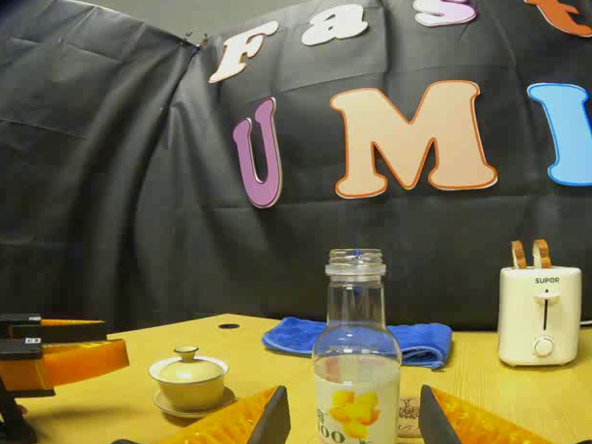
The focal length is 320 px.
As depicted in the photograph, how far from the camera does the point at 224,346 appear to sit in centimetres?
54.8

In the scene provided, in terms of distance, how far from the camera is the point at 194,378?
0.870 feet

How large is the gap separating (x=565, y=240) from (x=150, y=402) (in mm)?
798

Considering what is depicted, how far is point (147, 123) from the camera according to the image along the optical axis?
94.3 centimetres

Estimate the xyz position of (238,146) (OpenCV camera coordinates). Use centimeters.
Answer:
(-18.4, -26.4, 91.2)

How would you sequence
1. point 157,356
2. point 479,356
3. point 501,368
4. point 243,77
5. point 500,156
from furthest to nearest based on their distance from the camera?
point 243,77 → point 500,156 → point 157,356 → point 479,356 → point 501,368

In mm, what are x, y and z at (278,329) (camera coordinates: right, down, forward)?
(-40, 234, 563)

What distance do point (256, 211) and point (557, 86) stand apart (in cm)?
89.3

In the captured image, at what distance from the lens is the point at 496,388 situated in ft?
0.87

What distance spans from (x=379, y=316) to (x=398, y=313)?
1.694 feet

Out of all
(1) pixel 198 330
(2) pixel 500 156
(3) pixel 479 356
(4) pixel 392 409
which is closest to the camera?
(4) pixel 392 409

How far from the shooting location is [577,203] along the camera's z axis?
1.458 feet

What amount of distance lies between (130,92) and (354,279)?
3.847ft

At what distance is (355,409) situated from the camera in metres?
0.15

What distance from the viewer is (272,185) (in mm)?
839

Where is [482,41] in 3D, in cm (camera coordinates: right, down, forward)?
(45.7, -59.7, 58.9)

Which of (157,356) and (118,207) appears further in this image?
(118,207)

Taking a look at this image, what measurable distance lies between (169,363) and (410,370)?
334 millimetres

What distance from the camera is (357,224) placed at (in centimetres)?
70.9

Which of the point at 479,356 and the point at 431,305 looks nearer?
the point at 479,356

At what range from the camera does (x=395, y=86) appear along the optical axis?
0.70 m

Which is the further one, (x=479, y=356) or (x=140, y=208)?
(x=140, y=208)

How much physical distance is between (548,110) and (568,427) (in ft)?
2.35
